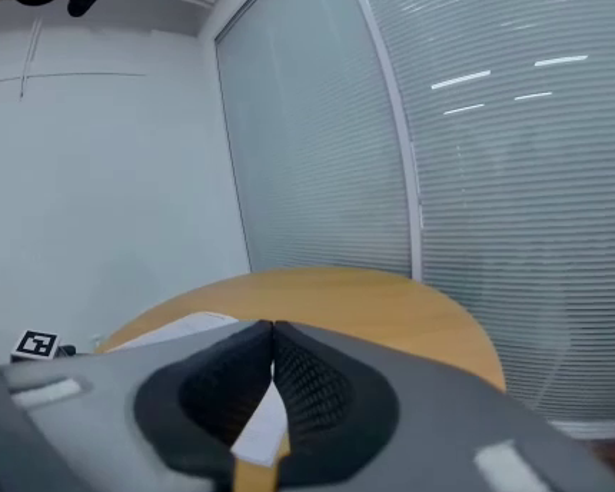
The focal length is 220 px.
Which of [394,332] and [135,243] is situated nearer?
[394,332]

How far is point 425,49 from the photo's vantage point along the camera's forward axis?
528 mm

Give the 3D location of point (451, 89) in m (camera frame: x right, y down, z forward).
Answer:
(0.490, -0.483, 0.540)

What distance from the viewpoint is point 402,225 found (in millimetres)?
798

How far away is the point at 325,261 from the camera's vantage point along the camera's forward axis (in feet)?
3.529

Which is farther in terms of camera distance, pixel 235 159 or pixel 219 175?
pixel 219 175

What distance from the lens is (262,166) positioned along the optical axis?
3.910 ft

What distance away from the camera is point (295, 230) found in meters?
1.153

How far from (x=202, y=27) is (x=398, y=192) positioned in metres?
2.148

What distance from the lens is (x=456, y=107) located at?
1.815ft

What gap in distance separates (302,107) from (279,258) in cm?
84.4

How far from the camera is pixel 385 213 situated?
827 millimetres

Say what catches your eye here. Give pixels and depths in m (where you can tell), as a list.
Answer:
- book (173, 333)
- table (386, 302): 0.618 m

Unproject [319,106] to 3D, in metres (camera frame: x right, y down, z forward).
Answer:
(0.071, -0.622, 0.854)

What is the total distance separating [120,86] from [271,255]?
162.8cm

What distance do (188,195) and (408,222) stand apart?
141.2cm

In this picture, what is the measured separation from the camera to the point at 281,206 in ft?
3.858

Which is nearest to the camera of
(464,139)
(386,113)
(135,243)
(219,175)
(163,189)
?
(464,139)
